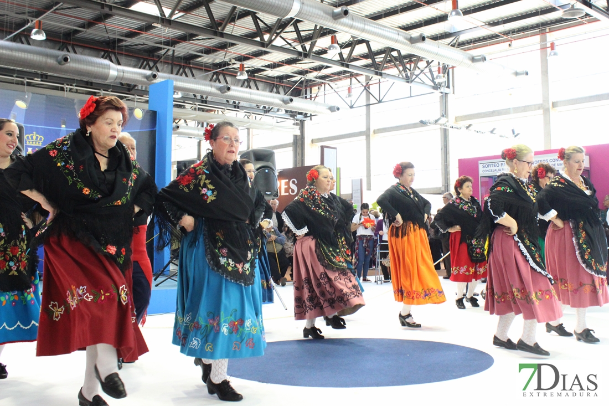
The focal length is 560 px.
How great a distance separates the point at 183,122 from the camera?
72.8 feet

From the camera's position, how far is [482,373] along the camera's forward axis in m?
3.22

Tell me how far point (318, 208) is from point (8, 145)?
234cm

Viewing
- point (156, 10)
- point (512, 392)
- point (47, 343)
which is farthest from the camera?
point (156, 10)

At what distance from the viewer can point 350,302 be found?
173 inches

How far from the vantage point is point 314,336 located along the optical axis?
14.8 feet

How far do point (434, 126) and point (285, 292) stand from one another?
10.0m

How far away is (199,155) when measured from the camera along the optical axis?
22625 mm

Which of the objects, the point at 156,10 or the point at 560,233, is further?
the point at 156,10

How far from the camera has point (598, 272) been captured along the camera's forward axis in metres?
4.23

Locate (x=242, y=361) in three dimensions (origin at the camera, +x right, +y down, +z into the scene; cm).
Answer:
(-41, 104, 370)

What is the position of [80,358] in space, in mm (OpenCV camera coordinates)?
(-1507, 1041, 3775)

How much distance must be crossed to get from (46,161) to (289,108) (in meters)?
12.2

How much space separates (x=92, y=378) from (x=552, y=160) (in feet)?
27.1

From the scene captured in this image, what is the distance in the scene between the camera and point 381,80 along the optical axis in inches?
663

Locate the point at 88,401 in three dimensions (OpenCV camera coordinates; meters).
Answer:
(-0.96, 0.88, 2.50)

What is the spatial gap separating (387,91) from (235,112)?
21.9 feet

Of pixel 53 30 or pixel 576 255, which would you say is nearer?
pixel 576 255

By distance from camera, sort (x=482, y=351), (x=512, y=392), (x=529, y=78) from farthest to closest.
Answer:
1. (x=529, y=78)
2. (x=482, y=351)
3. (x=512, y=392)

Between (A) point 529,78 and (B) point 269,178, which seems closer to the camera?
(B) point 269,178

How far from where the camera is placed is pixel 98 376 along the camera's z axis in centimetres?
241

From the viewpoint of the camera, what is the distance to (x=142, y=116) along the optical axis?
6.63 metres

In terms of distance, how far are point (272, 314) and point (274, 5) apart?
4742 millimetres
